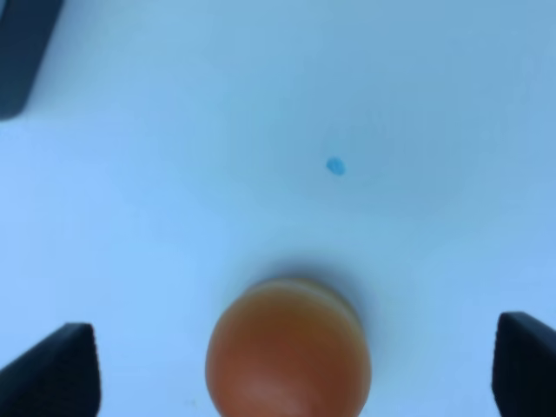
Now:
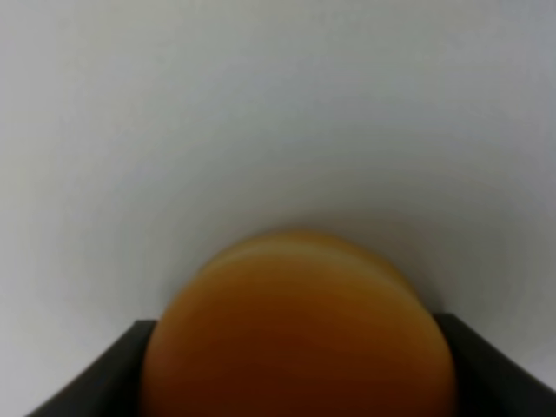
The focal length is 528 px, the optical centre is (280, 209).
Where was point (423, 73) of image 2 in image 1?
[370, 201]
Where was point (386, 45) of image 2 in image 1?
[353, 185]
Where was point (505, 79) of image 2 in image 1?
[411, 209]
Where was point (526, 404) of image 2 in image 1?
on the gripper
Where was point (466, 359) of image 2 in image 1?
on the gripper
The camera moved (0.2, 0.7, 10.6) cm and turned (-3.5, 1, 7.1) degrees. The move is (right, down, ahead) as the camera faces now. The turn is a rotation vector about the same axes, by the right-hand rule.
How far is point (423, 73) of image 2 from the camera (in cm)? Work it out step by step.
In image 1: (370, 201)
Lens distortion: small
Corrected for the turn = (370, 201) rotated by (3.5, -1, -7.1) degrees = (357, 158)
Parallax in y = 158 - 73 = 85 px
Pixels from centre = 158 - 209 = -51 px
Depth = (focal length * move down - pixels from centre * move ahead) / parallax = (528 * 0.7 - (-51) * 10.6) / 85 = (369.6 - (-540.6)) / 85 = 910.2 / 85 = 10.7 cm
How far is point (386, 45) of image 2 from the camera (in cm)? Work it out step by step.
In image 1: (353, 185)
Lens distortion: small
Corrected for the turn = (353, 185) rotated by (3.5, -1, -7.1) degrees = (338, 144)
Parallax in y = 144 - 45 = 99 px
Pixels from centre = 144 - 209 = -65 px
Depth = (focal length * move down - pixels from centre * move ahead) / parallax = (528 * 0.7 - (-65) * 10.6) / 99 = (369.6 - (-689)) / 99 = 1058.6 / 99 = 10.7 cm
